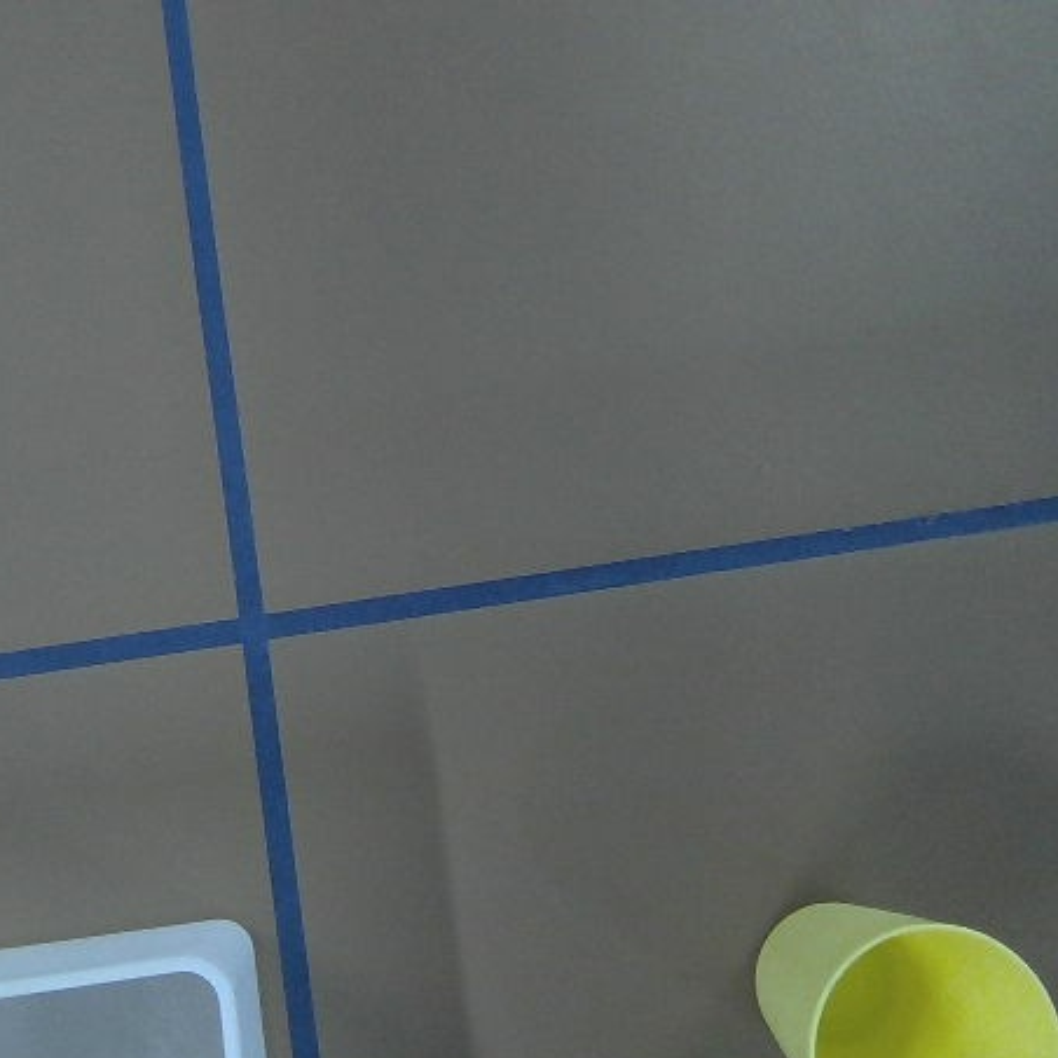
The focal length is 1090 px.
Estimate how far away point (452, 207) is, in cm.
44.1
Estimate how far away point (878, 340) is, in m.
0.433
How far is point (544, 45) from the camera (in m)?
0.449
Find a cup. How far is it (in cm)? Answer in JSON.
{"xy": [909, 1019], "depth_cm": 39.1}
